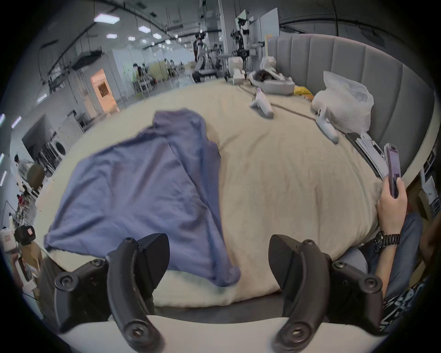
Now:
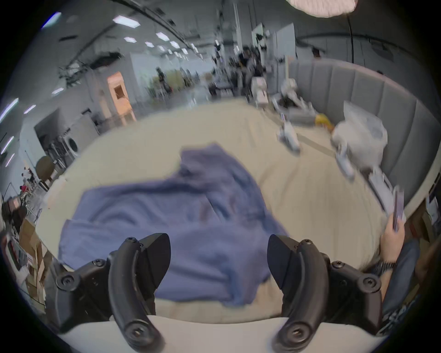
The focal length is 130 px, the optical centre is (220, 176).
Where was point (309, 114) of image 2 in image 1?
[286, 83]
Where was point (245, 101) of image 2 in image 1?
[222, 80]
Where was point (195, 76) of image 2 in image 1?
[179, 66]
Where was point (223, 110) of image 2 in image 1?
[199, 90]
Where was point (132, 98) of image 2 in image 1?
[116, 93]
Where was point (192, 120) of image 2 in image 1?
[167, 102]
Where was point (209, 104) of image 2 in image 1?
[188, 86]
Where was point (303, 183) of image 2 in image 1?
[275, 145]
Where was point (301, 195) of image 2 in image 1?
[271, 156]
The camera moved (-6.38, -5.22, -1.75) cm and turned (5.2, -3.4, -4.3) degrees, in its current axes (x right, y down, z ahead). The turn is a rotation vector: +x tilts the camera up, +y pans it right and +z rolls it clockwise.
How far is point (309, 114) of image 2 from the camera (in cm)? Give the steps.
In image 1: (286, 83)
Lens distortion: too large to triangulate
Estimated depth: about 46.0 cm
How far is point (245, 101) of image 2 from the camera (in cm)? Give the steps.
In image 1: (222, 80)
Lens distortion: too large to triangulate
Estimated depth: about 84.7 cm
